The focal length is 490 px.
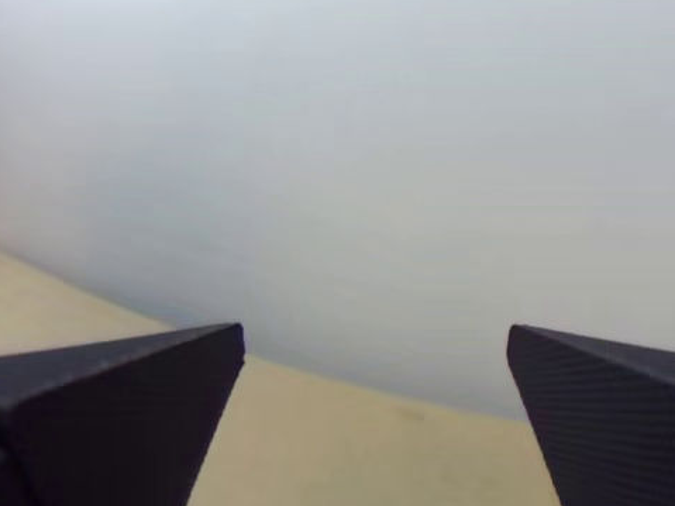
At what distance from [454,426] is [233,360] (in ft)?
1.563

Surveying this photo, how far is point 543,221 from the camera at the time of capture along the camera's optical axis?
57.1 cm

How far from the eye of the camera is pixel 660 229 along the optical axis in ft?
1.750

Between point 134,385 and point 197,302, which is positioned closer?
point 134,385

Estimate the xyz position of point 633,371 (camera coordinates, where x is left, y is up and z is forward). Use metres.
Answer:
(-0.044, -0.019, 0.062)

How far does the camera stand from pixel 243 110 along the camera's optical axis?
0.644m

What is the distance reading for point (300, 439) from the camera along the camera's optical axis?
461mm

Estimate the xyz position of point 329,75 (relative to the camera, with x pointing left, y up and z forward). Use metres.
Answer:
(0.014, 0.232, 0.606)

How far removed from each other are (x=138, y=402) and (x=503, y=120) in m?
0.576

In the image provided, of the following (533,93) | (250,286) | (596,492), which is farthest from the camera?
(250,286)

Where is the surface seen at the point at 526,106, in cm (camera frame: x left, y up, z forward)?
(-23.4, 18.1, 55.2)

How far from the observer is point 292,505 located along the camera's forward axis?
35.7 cm

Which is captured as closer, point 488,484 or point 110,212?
point 488,484

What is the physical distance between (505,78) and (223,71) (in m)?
0.387

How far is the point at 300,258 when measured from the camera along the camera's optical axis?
655 mm

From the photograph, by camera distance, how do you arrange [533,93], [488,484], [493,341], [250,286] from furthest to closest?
[250,286] > [493,341] > [533,93] > [488,484]

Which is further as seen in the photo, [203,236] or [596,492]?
[203,236]

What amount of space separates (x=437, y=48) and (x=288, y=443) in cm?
49.3

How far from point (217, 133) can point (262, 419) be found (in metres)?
0.394

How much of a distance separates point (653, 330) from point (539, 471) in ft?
0.913

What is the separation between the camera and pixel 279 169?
644 mm

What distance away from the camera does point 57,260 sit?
0.771m

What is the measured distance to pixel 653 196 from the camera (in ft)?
1.738
